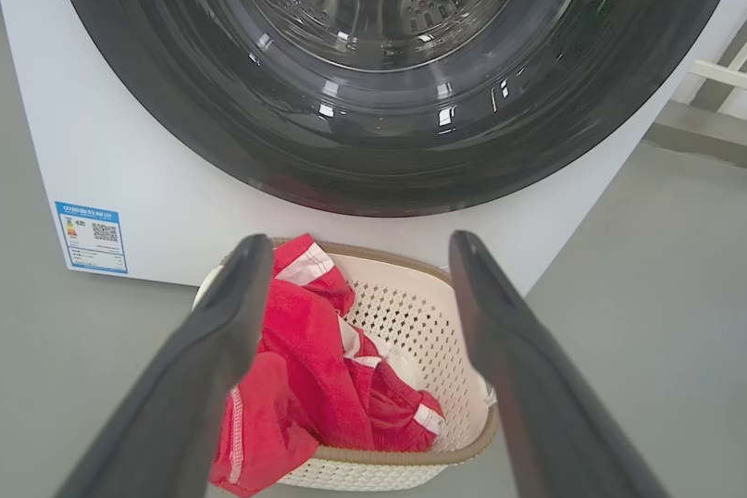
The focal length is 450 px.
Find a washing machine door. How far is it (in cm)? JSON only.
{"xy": [395, 165], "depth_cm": 42.8}
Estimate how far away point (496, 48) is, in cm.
40.9
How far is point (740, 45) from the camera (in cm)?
140.1
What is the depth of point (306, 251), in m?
0.52
